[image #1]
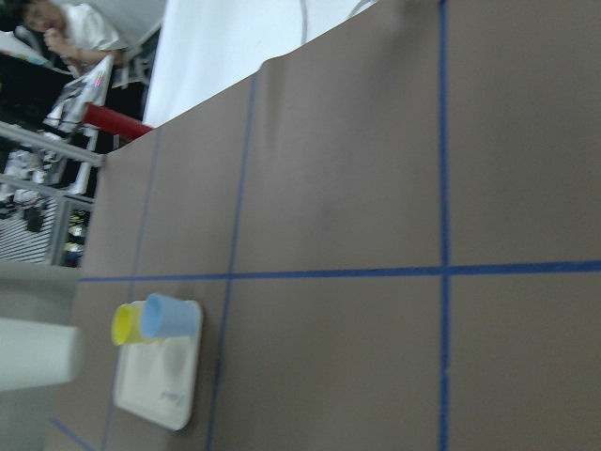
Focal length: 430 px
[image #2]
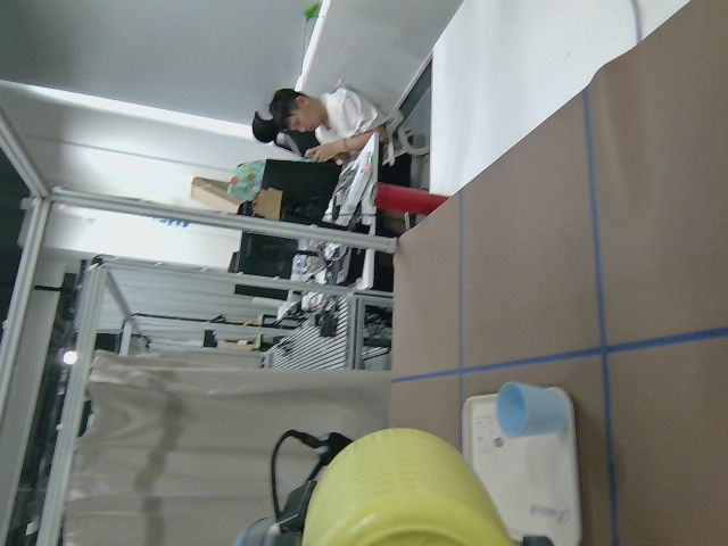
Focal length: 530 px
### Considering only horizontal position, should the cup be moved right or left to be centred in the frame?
Left

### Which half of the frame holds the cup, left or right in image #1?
Left

